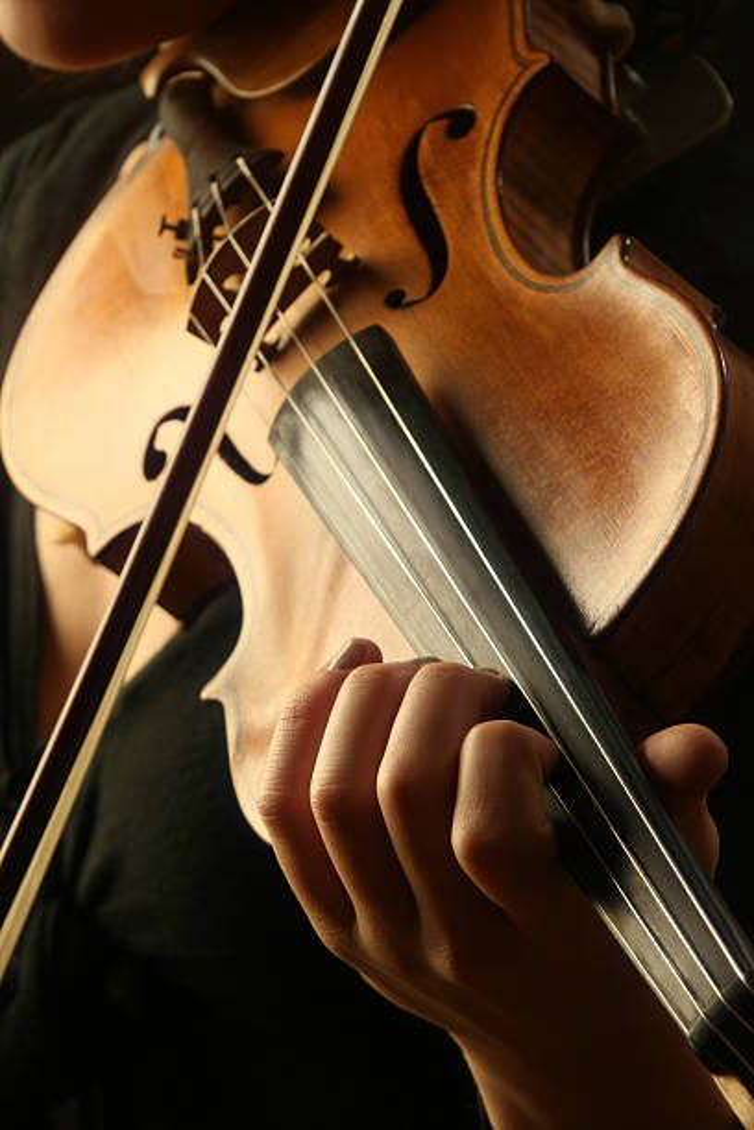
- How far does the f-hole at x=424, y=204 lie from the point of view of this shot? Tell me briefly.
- 0.473 m, roughly.
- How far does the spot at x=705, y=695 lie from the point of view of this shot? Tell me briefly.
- 0.378 m, roughly.
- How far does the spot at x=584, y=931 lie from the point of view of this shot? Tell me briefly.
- 0.344 m, roughly.
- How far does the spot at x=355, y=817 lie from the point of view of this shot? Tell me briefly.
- 0.350 m, roughly.
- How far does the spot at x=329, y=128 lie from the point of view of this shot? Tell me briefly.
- 0.453 m, roughly.
